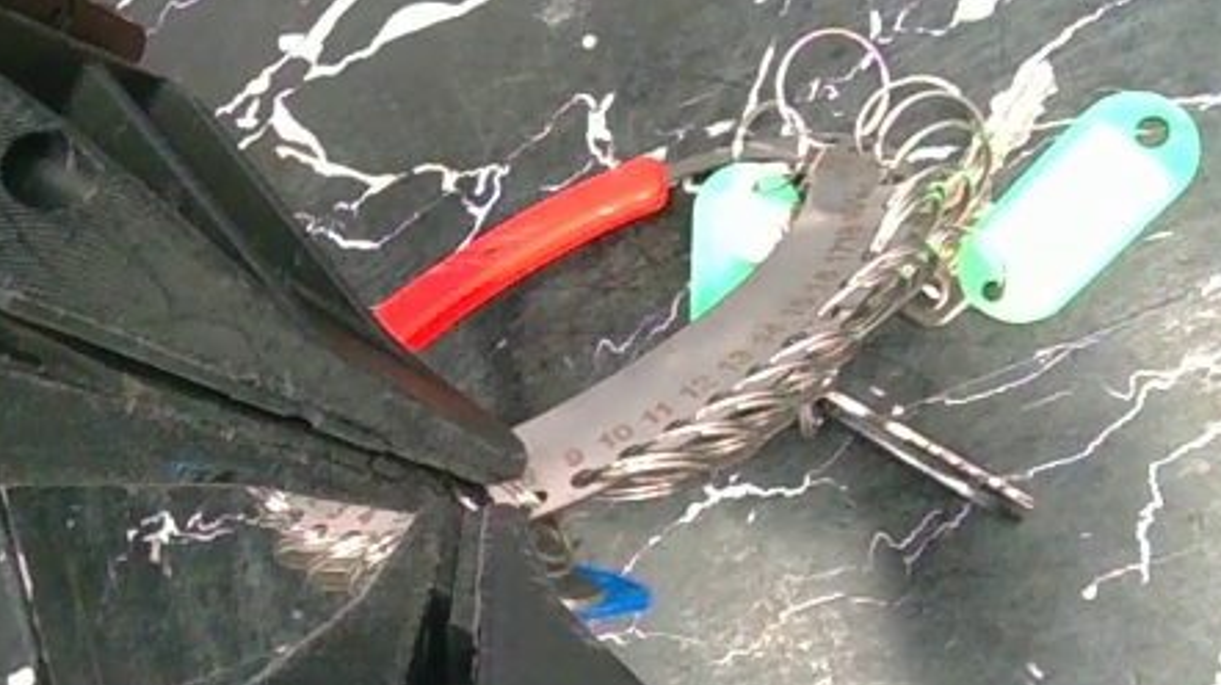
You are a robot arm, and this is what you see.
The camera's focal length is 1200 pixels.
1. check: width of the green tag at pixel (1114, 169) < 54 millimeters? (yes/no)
Yes.
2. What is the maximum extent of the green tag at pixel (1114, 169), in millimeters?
49 millimeters.
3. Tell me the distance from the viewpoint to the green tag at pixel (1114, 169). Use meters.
0.217 meters.
